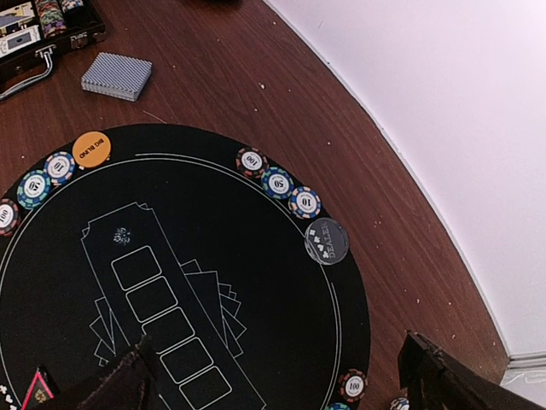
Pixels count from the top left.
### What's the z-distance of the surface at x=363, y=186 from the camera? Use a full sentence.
The estimated depth of the surface at x=363, y=186 from the camera is 43.0 centimetres.

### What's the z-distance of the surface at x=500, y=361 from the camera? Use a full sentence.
The estimated depth of the surface at x=500, y=361 from the camera is 41.8 centimetres.

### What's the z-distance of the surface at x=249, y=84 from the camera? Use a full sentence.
The estimated depth of the surface at x=249, y=84 from the camera is 42.6 centimetres.

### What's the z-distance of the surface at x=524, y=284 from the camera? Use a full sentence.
The estimated depth of the surface at x=524, y=284 from the camera is 39.1 centimetres.

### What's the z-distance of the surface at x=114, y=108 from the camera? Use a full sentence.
The estimated depth of the surface at x=114, y=108 from the camera is 32.4 centimetres.

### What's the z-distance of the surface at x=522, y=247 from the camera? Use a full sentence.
The estimated depth of the surface at x=522, y=247 from the camera is 37.9 centimetres.

